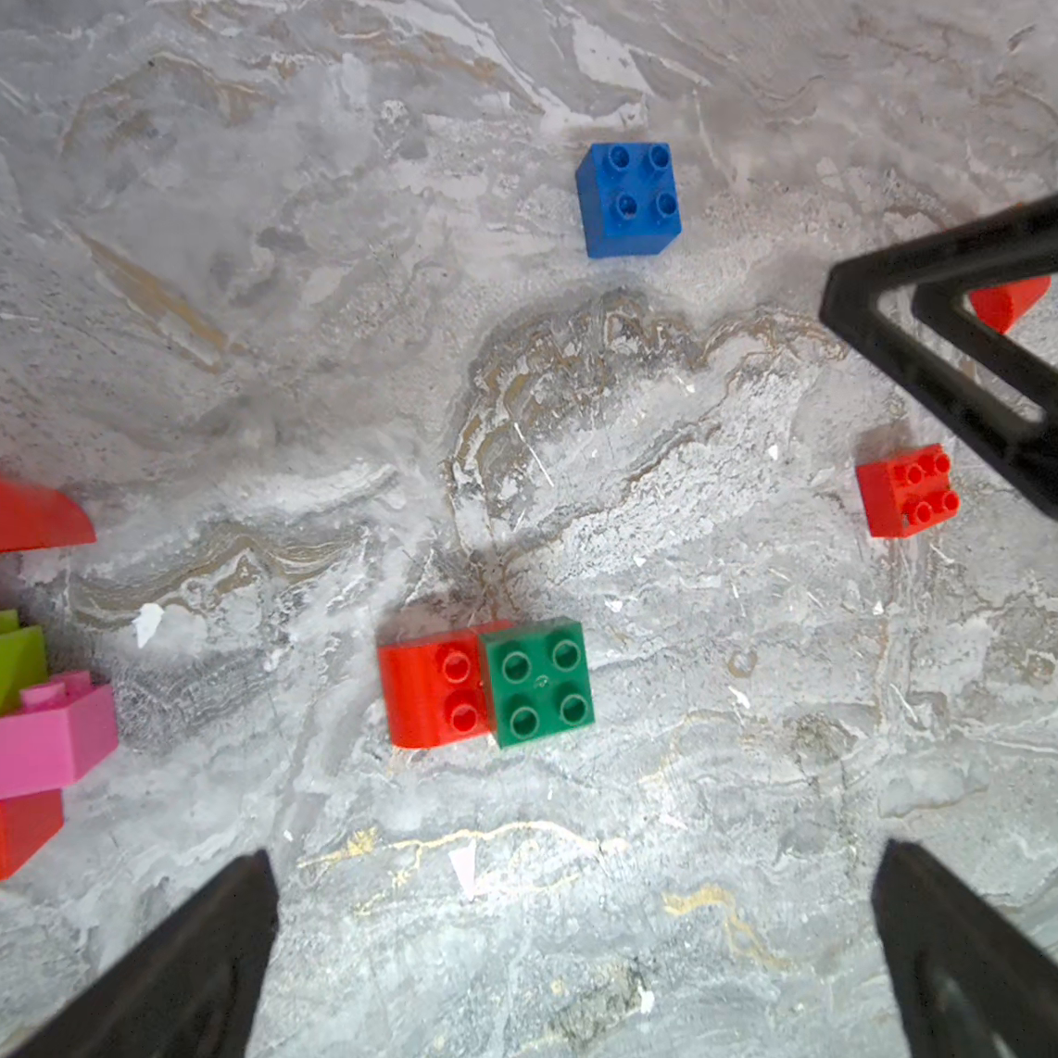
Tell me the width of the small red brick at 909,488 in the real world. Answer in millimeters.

38

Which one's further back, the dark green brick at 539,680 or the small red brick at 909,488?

small red brick

